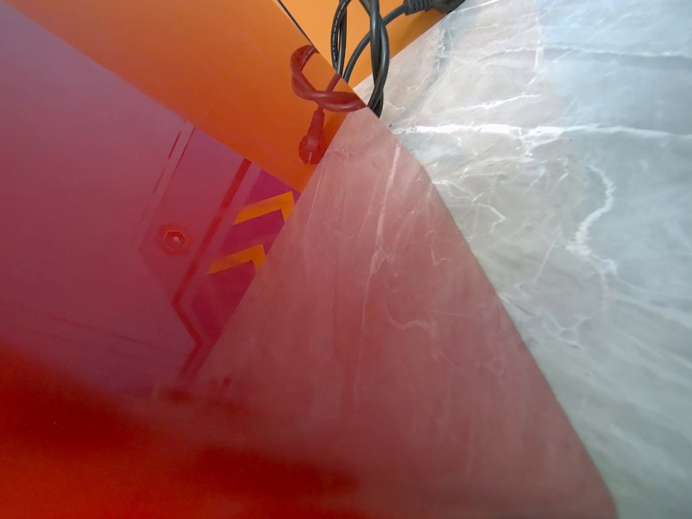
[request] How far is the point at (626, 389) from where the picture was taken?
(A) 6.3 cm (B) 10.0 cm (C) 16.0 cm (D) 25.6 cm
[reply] (B)
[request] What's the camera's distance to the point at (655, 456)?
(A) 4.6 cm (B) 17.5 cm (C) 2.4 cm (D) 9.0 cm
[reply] (D)
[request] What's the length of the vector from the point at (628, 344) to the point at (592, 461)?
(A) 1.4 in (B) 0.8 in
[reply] (A)
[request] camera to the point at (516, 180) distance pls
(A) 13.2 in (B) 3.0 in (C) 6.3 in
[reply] (C)
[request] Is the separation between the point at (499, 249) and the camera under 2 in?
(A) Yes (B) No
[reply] (B)
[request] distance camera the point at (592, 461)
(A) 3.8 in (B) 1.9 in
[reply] (A)
